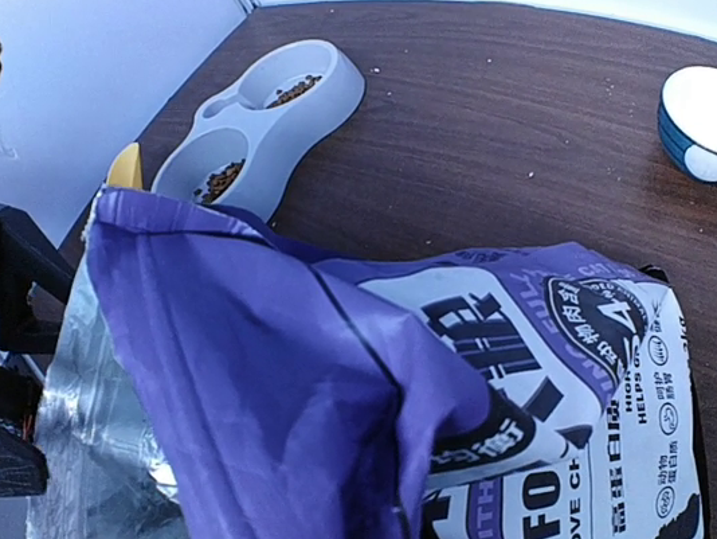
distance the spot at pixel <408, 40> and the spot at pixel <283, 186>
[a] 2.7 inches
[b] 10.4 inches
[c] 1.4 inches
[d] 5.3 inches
b
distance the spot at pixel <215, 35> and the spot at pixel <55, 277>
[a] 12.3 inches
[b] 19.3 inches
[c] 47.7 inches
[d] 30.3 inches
d
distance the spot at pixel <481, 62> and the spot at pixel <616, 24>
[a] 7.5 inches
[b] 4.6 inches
a
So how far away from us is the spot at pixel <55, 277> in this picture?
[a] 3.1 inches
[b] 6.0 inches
b
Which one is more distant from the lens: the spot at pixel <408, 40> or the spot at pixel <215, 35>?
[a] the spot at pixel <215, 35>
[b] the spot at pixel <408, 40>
a
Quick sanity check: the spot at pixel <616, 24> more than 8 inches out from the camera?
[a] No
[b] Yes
b
